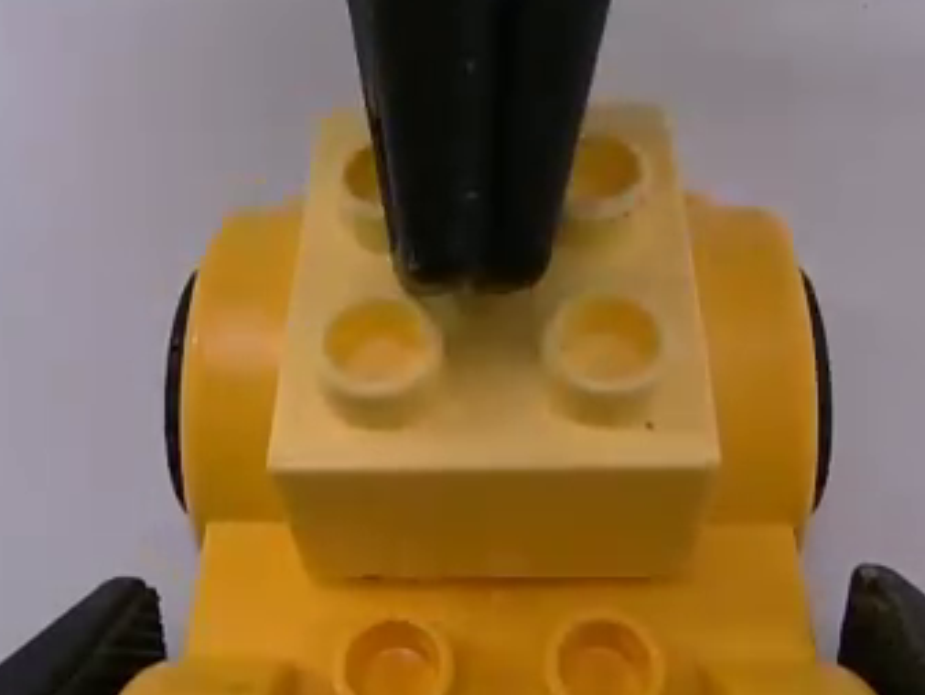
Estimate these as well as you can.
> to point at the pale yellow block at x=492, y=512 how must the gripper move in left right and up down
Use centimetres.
left 0.0; up 2.2
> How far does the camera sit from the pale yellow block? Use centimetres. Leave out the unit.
7.7
